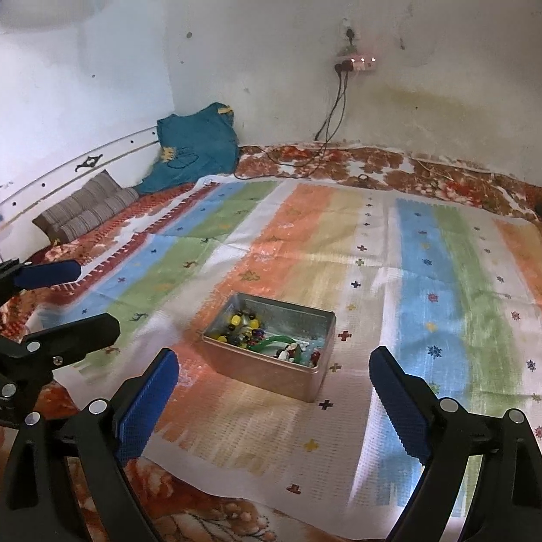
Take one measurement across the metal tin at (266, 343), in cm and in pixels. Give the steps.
Physical size ≈ 11.3 cm
Endpoints: (256, 386), (278, 301)
Apparent size = √((278 − 256)² + (386 − 301)²) = 88 px
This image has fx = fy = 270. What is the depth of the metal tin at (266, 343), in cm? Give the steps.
Distance from the camera = focal length × physical size / apparent size = 270 × 11.3 / 88 = 34.7 cm
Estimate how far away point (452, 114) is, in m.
0.723
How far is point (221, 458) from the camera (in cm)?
22.7
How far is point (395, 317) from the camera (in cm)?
38.2
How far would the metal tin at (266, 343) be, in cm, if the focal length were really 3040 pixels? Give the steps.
Distance from the camera = focal length × physical size / apparent size = 3040 × 11.3 / 88 = 390.4 cm
